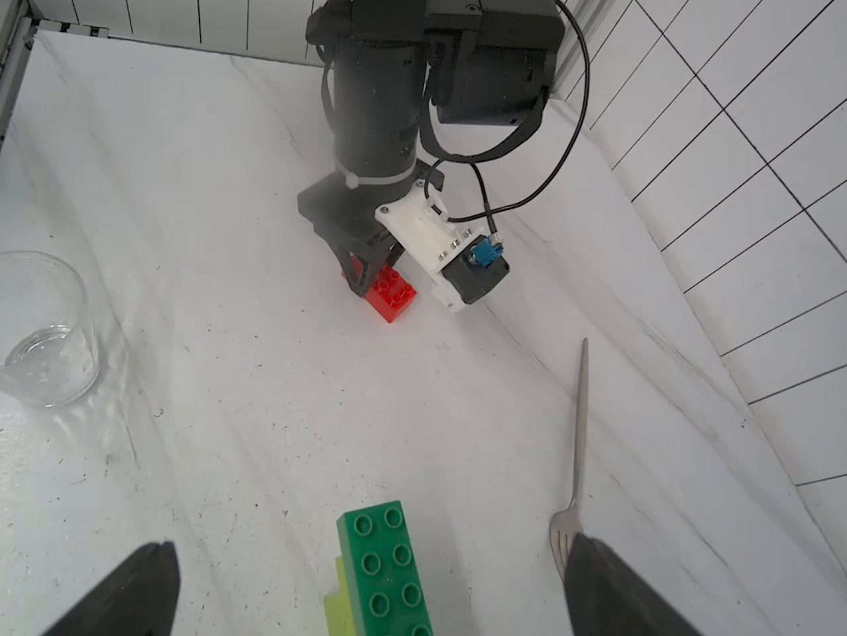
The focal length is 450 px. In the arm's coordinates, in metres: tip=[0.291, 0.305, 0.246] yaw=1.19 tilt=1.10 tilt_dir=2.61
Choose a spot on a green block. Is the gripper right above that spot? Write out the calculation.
Green block: pixel (387, 593)
Going straight down, the gripper lands at: (265, 619)
Offset right in the image ≈ 0.048 m
Offset up in the image ≈ 0.007 m
Image right, in the arm's axes = (cos(yaw), sin(yaw)) = (cos(1.19), sin(1.19)) = (0.372, 0.928)
Image up, in the arm's axes = (-sin(yaw), cos(yaw)) = (-0.928, 0.372)
Move = offset right × image right + offset up × image up = 0.048 × (0.372, 0.928) + 0.007 × (-0.928, 0.372) = (0.011, 0.047) m
New position = tip + move = (0.291, 0.305) + (0.011, 0.047) = (0.302, 0.352) m
Distance to move = √(0.011² + 0.047²) = 0.048 m
Lined up (within 0.02 m)? 0.048 ≥ 0.02, so no
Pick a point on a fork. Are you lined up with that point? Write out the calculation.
Fork: pixel (580, 423)
Going straight down, the gripper lands at: (265, 619)
Offset right in the image ≈ 0.255 m
Offset up in the image ≈ 0.141 m
Image right, in the arm's axes = (cos(yaw), sin(yaw)) = (cos(1.19), sin(1.19)) = (0.372, 0.928)
Image up, in the arm's axes = (-sin(yaw), cos(yaw)) = (-0.928, 0.372)
Move = offset right × image right + offset up × image up = 0.255 × (0.372, 0.928) + 0.141 × (-0.928, 0.372) = (-0.036, 0.289) m
New position = tip + move = (0.291, 0.305) + (-0.036, 0.289) = (0.255, 0.594) m
Distance to move = √((-0.036)² + 0.289²) = 0.291 m
Lined up (within 0.02 m)? 0.291 ≥ 0.02, so no
